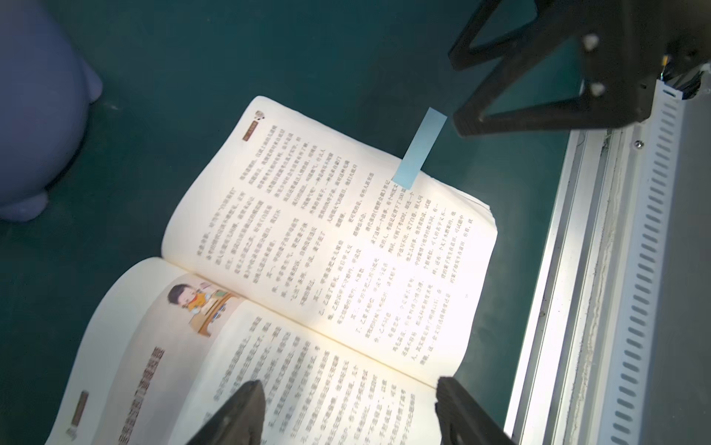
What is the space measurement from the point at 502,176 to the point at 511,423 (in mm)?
218

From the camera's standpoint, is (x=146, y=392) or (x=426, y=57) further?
(x=426, y=57)

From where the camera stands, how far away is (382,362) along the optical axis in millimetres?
195

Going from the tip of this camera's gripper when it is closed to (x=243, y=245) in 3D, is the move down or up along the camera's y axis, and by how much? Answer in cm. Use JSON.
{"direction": "up", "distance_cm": 4.0}

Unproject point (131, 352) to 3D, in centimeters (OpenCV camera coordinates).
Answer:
(-15.0, 7.6, 16.8)

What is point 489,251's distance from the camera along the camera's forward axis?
23.0 cm

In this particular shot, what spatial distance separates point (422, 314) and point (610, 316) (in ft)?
0.68

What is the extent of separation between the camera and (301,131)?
0.783ft

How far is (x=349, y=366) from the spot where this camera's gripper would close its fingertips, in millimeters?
103

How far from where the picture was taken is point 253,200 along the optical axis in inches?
8.45

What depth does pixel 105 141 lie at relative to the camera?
8.85 inches

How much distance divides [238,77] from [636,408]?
0.49 meters

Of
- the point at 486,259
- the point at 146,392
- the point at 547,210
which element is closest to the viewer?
the point at 146,392

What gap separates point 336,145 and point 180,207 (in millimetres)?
144

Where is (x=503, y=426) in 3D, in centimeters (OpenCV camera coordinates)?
(13.6, 16.3, 22.2)

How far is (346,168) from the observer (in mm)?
230

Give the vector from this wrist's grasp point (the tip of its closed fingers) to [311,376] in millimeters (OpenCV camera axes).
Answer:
(-29, 47, 84)

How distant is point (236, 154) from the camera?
227mm

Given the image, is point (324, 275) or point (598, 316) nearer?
point (324, 275)

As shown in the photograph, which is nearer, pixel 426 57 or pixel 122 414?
pixel 122 414

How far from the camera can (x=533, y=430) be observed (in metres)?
0.22

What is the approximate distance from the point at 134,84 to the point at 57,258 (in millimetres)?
159

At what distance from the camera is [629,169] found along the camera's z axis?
0.28m

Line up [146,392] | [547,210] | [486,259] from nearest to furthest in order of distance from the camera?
[146,392], [486,259], [547,210]

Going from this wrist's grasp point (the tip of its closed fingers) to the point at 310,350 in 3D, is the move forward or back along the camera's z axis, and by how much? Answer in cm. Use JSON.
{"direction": "forward", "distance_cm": 9.0}

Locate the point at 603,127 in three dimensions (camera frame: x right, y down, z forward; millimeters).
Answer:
(132, -51, 130)

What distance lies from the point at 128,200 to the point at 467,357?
1.079ft
